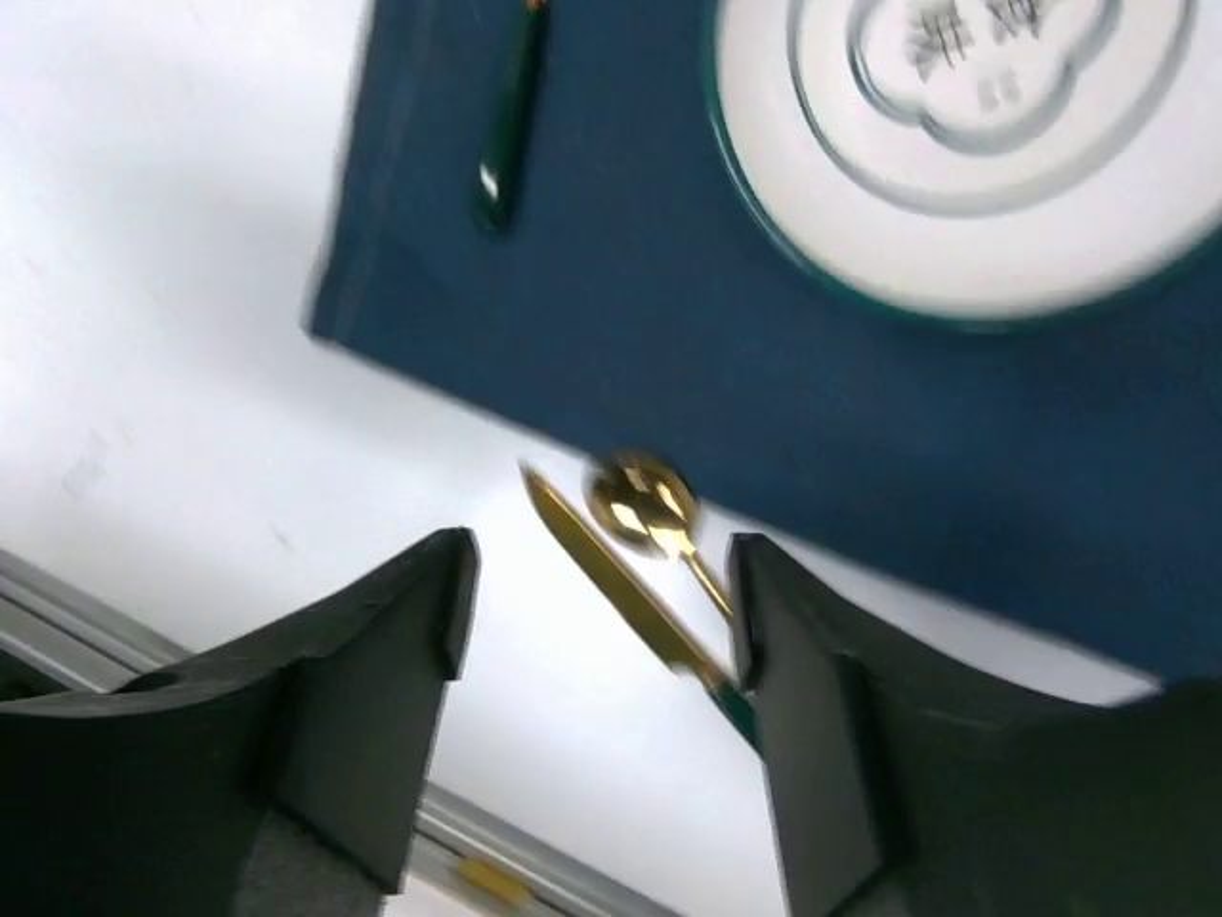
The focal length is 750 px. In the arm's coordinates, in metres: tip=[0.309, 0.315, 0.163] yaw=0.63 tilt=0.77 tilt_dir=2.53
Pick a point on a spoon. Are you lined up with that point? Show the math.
Spoon: at (638, 497)
Spot straight below the gripper: (728, 448)
Offset right in the picture ~ -0.035 m
Offset up in the picture ~ -0.020 m
Picture right, in the arm's axes = (cos(yaw), sin(yaw)) = (cos(0.63), sin(0.63)) = (0.808, 0.589)
Picture up, in the arm's axes = (-sin(yaw), cos(yaw)) = (-0.589, 0.808)
Move = offset right * picture right + offset up * picture up = -0.035 * (0.808, 0.589) + (-0.020) * (-0.589, 0.808) = (-0.017, -0.037) m
Goal = tip + move = (0.309, 0.315) + (-0.017, -0.037) = (0.292, 0.278) m
Length of the move = sqrt((-0.017)**2 + (-0.037)**2) = 0.041 m
Lined up (within 0.02 m)? 0.041 >= 0.02, so no
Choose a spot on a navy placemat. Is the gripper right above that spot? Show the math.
Navy placemat: at (1033, 472)
Spot straight below the gripper: (728, 448)
Offset right in the picture ~ 0.106 m
Offset up in the picture ~ -0.003 m
Picture right, in the arm's axes = (cos(yaw), sin(yaw)) = (cos(0.63), sin(0.63)) = (0.808, 0.589)
Picture up, in the arm's axes = (-sin(yaw), cos(yaw)) = (-0.589, 0.808)
Move = offset right * picture right + offset up * picture up = 0.106 * (0.808, 0.589) + (-0.003) * (-0.589, 0.808) = (0.087, 0.060) m
Goal = tip + move = (0.309, 0.315) + (0.087, 0.060) = (0.396, 0.375) m
Length of the move = sqrt(0.087**2 + 0.060**2) = 0.106 m
Lined up (within 0.02 m)? 0.106 >= 0.02, so no
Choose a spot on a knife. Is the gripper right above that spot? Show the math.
Knife: at (634, 600)
Spot straight below the gripper: (728, 448)
Offset right in the picture ~ -0.038 m
Offset up in the picture ~ -0.065 m
Picture right, in the arm's axes = (cos(yaw), sin(yaw)) = (cos(0.63), sin(0.63)) = (0.808, 0.589)
Picture up, in the arm's axes = (-sin(yaw), cos(yaw)) = (-0.589, 0.808)
Move = offset right * picture right + offset up * picture up = -0.038 * (0.808, 0.589) + (-0.065) * (-0.589, 0.808) = (0.008, -0.075) m
Goal = tip + move = (0.309, 0.315) + (0.008, -0.075) = (0.317, 0.240) m
Length of the move = sqrt(0.008**2 + (-0.075)**2) = 0.075 m
Lined up (within 0.02 m)? 0.075 >= 0.02, so no
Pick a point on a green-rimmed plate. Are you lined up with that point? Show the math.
Green-rimmed plate: at (974, 161)
Spot straight below the gripper: (728, 448)
Offset right in the picture ~ 0.079 m
Offset up in the picture ~ 0.100 m
Picture right, in the arm's axes = (cos(yaw), sin(yaw)) = (cos(0.63), sin(0.63)) = (0.808, 0.589)
Picture up, in the arm's axes = (-sin(yaw), cos(yaw)) = (-0.589, 0.808)
Move = offset right * picture right + offset up * picture up = 0.079 * (0.808, 0.589) + 0.100 * (-0.589, 0.808) = (0.005, 0.127) m
Goal = tip + move = (0.309, 0.315) + (0.005, 0.127) = (0.314, 0.442) m
Length of the move = sqrt(0.005**2 + 0.127**2) = 0.127 m
Lined up (within 0.02 m)? 0.127 >= 0.02, so no
